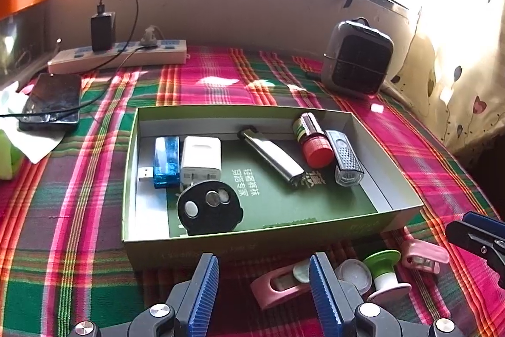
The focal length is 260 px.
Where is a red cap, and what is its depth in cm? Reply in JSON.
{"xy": [317, 151], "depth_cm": 23.9}
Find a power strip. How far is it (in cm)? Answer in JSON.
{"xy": [171, 52], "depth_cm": 36.7}
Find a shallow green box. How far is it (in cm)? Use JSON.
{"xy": [320, 213], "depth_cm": 22.0}
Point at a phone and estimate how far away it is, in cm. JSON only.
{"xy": [55, 92], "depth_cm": 24.1}
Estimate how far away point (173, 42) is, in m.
0.398
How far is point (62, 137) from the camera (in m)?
0.214
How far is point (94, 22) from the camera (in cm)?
29.5
